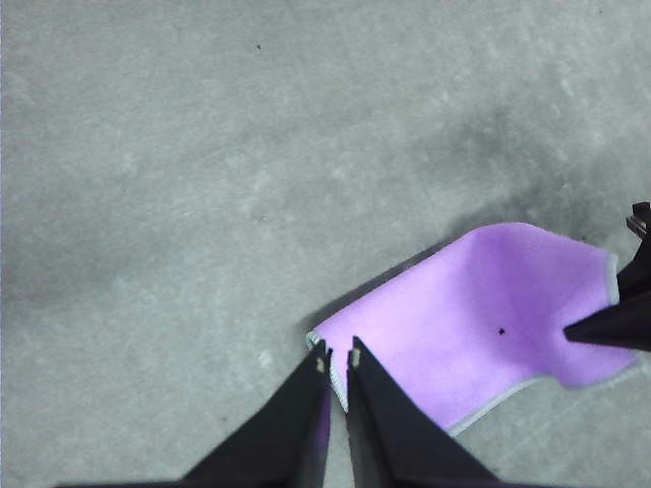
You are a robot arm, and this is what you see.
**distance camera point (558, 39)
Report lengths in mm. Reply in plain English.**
Measured from the camera, point (558, 39) is 448 mm away.

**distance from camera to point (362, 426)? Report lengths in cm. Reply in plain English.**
Point (362, 426) sits 9.1 cm from the camera.

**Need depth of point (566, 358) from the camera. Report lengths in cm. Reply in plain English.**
In camera coordinates, point (566, 358) has a depth of 26.3 cm.

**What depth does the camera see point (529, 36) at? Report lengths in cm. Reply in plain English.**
In camera coordinates, point (529, 36) has a depth of 43.8 cm.

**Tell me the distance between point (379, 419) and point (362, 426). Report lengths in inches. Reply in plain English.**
The straight-line distance between point (379, 419) and point (362, 426) is 0.3 in.

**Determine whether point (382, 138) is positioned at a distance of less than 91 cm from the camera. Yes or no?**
Yes.

